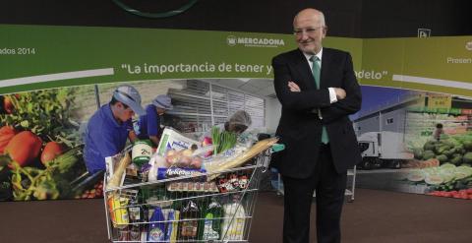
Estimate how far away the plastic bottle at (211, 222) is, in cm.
201.6
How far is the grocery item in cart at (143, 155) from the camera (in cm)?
202.7
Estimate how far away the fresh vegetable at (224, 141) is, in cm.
211.9
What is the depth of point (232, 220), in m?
2.039
